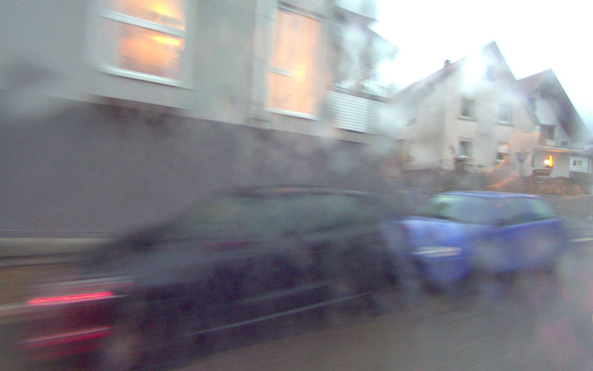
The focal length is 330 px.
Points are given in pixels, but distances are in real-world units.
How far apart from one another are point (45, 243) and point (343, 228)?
526cm

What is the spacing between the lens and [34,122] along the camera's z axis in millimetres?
5646

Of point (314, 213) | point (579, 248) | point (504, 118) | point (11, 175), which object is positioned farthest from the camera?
point (504, 118)

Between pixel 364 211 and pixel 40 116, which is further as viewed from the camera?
pixel 40 116

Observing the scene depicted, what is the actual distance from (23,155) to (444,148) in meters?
21.5

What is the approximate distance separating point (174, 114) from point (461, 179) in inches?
666

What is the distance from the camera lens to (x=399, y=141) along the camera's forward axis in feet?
81.0

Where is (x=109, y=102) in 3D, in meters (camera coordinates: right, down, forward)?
(-3.48, -1.49, 6.05)

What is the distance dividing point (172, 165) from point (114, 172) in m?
1.08

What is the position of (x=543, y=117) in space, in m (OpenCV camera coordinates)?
(25.60, -6.78, 34.20)

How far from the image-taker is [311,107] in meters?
8.11

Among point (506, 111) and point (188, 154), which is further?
point (506, 111)

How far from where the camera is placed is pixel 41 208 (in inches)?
226

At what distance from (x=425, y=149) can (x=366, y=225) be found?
19.8 meters

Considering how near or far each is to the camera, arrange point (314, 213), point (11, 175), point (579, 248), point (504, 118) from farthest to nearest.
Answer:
point (504, 118) → point (579, 248) → point (11, 175) → point (314, 213)

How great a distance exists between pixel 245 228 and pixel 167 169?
14.1 feet

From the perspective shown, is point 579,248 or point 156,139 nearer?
point 156,139

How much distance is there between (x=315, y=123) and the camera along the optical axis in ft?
26.4

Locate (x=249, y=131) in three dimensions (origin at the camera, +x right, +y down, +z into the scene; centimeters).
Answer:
(-104, -116, 731)

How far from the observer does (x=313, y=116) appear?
8.05 m

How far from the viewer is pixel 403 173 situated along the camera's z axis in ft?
34.9

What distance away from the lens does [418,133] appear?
22.7 m

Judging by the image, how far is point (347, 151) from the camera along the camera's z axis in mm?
8702
